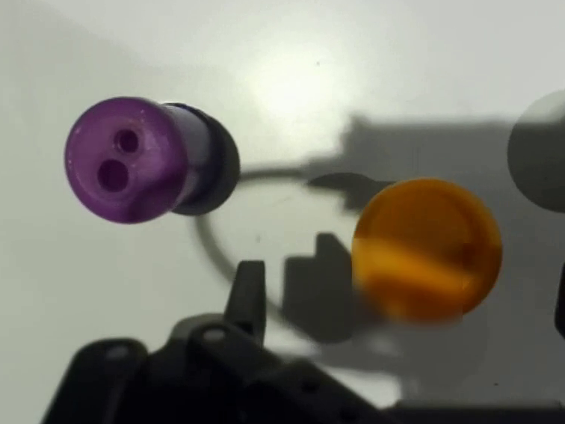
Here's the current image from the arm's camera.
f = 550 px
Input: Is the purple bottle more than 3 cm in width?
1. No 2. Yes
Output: 2
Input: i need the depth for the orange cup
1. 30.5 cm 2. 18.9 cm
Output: 2
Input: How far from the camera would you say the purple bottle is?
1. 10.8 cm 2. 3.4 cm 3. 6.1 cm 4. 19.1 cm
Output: 4
